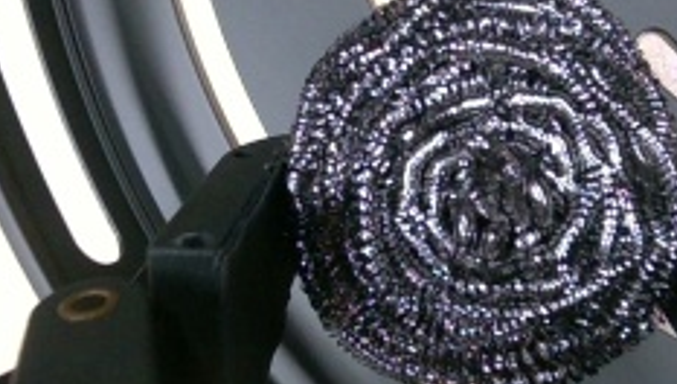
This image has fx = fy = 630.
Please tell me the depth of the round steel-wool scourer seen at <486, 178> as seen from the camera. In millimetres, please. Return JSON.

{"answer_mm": 68}

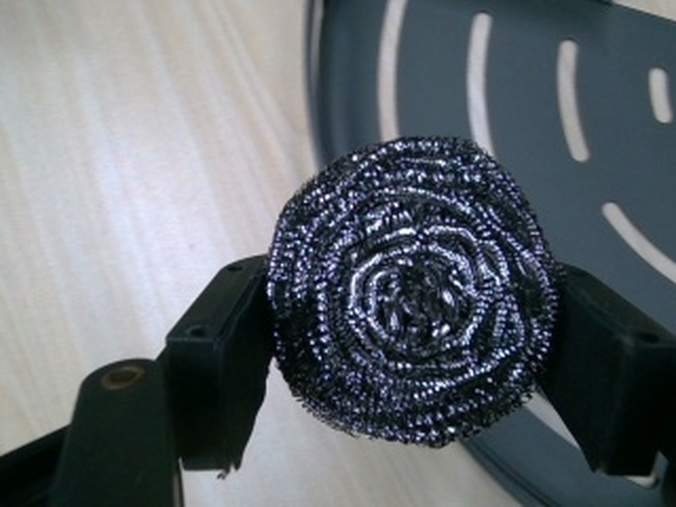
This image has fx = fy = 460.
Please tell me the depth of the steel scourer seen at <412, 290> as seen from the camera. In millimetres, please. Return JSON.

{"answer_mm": 67}

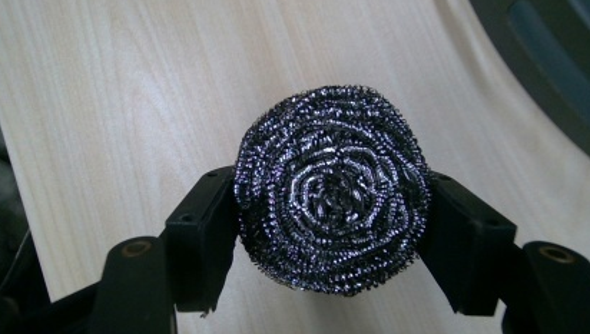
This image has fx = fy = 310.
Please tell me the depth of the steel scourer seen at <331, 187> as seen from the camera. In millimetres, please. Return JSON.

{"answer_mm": 68}

